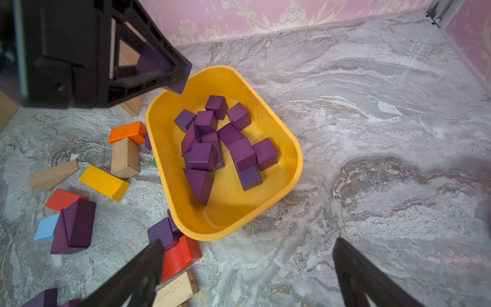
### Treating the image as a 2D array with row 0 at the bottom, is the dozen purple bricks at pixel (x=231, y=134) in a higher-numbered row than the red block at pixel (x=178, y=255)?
yes

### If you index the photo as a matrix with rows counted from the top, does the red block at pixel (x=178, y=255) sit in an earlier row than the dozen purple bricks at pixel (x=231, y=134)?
no

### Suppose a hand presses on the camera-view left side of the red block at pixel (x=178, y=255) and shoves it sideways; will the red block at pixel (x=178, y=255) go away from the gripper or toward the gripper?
toward the gripper

